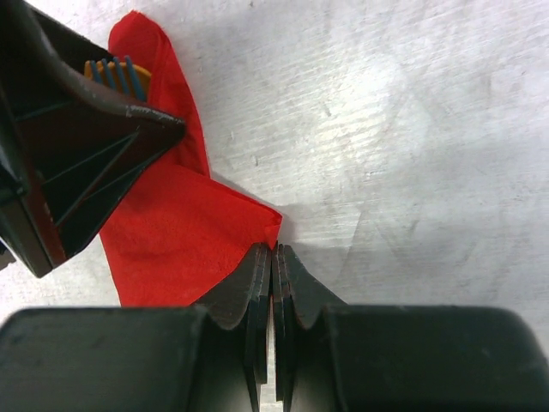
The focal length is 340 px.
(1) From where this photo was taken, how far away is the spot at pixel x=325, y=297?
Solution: 8.5 centimeters.
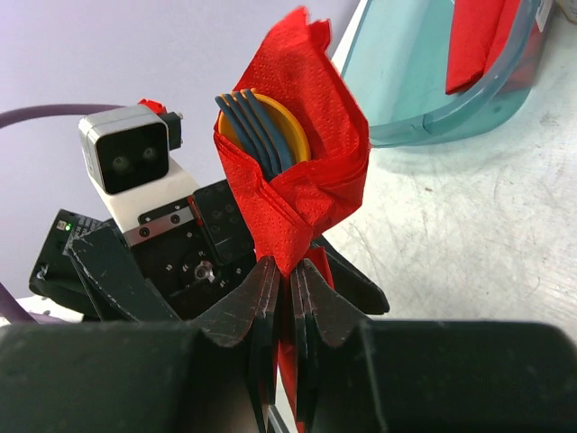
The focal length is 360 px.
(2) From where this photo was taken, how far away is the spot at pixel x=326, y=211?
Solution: 12.5 centimeters.
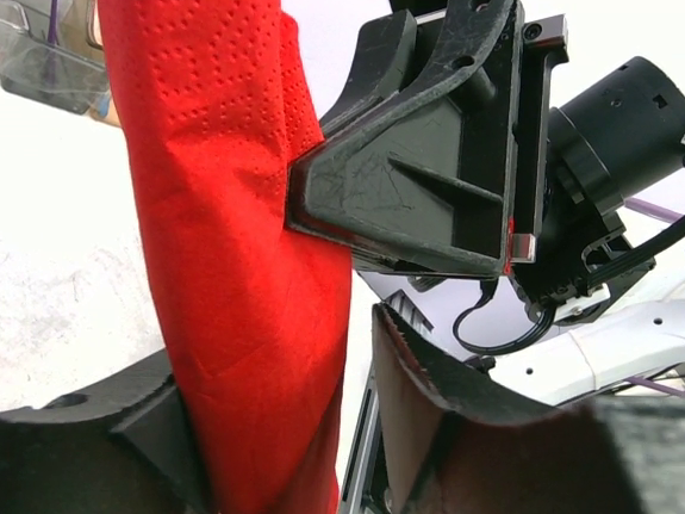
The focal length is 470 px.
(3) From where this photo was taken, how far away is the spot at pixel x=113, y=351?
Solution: 34.3 centimeters.
